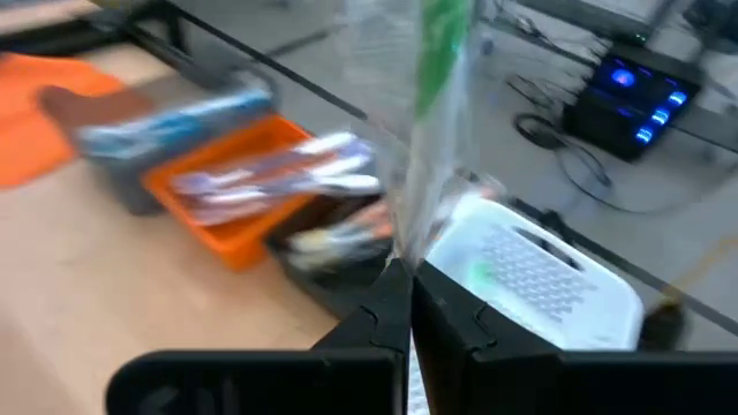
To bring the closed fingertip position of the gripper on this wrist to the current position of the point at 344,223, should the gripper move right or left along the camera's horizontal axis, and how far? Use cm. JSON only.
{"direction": "left", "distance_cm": 3.5}

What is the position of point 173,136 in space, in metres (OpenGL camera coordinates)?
(-0.180, 0.066, -0.338)

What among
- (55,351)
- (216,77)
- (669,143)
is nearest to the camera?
(55,351)

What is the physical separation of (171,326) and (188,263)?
6.1cm

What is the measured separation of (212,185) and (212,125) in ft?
0.199

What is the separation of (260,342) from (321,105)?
5.984ft

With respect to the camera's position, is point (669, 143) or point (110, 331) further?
point (669, 143)

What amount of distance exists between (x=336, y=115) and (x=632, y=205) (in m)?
1.553

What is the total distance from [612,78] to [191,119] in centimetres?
225.8

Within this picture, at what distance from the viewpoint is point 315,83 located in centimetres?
212.8

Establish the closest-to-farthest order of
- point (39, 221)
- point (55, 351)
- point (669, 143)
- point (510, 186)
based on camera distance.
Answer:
point (55, 351), point (39, 221), point (510, 186), point (669, 143)

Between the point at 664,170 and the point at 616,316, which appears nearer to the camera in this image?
the point at 616,316

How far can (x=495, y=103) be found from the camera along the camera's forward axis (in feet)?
7.506

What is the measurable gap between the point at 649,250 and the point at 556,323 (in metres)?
1.686

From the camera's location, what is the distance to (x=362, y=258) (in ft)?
1.168

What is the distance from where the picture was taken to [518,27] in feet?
8.100

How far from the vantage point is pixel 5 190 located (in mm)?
362

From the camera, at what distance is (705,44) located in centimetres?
226.9

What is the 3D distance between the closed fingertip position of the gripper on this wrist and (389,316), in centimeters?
4.1

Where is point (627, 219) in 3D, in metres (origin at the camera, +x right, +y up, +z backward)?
(1.223, -0.049, -1.759)

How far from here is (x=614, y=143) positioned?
6.965ft

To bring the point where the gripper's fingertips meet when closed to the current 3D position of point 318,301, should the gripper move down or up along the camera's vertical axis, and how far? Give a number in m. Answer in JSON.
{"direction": "down", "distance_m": 0.062}

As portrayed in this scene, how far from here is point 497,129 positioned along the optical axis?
2098 mm

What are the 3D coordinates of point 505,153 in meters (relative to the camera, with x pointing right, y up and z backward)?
(0.707, 0.290, -1.951)

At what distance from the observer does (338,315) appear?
0.321 metres

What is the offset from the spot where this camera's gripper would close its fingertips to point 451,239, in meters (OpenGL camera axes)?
(0.057, -0.006, -0.201)

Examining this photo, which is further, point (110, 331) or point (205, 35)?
point (205, 35)
